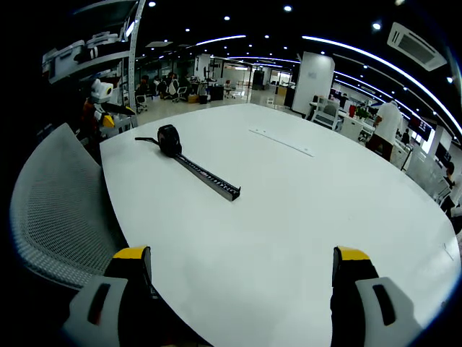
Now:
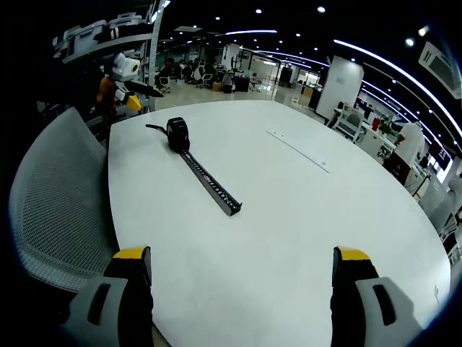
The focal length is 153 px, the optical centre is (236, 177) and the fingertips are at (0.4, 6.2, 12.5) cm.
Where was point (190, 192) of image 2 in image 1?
[188, 188]
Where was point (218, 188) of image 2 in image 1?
[216, 179]
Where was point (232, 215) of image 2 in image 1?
[233, 200]
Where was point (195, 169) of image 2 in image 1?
[191, 168]
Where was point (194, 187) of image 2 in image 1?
[192, 183]
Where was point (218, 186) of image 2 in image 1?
[215, 178]
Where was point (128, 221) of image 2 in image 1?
[134, 220]
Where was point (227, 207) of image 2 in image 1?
[227, 193]
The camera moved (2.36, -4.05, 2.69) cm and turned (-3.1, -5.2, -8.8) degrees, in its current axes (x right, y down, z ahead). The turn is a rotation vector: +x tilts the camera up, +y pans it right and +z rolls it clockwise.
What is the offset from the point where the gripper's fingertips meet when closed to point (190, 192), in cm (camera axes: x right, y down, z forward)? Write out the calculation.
Match in image 1: (188, 188)
Lens distortion: too large to triangulate
Depth by eye ≈ 31.1 cm
Right of the camera ≈ -9.8 cm
Down from the camera ≈ 3.2 cm
From the fingertips = (right, down, depth) − fingertips = (-9.8, 3.2, 31.1) − (0.4, 6.2, 12.5) = (-10.2, -3.0, 18.6) cm
Would the fingertips close on that exact spot? no
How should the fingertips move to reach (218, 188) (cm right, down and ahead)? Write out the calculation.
Match in image 1: (216, 179)
Lens distortion: small
Corrected for the turn = (216, 179) rotated by (3.1, 5.2, 8.8) degrees = (230, 169)
Disparity in y = 169 − 188 = -19 px
Pixels from centre = 169 − 177 = -8 px
Depth = (focal length × move down − pixels from centre × move ahead) / disparity = (153 × (-4.05) − (-8) × 2.69) / (-19) = (-619.65 − (-21.52)) / (-19) = -598.13 / (-19) = 31.5 cm
Right of the camera ≈ -3.9 cm
Down from the camera ≈ 2.3 cm
From the fingertips = (right, down, depth) − fingertips = (-3.9, 2.3, 31.5) − (0.4, 6.2, 12.5) = (-4.3, -3.9, 19.0) cm
Would the fingertips close on that exact spot? no
